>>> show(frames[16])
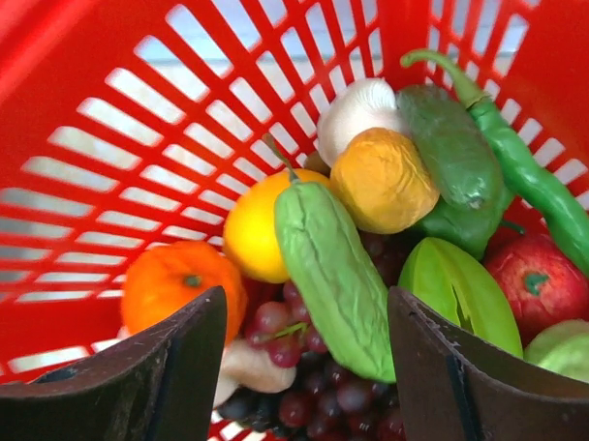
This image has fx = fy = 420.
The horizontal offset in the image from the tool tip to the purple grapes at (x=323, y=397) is 8 mm right.
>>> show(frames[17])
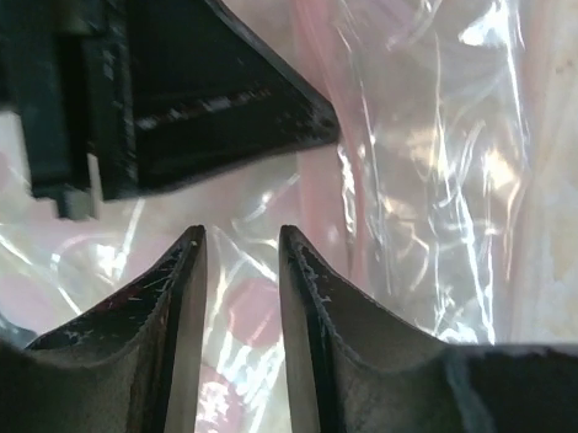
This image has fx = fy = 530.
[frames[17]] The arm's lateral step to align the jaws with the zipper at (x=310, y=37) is 25 mm right.
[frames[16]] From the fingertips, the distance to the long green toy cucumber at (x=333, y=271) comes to 61 mm.
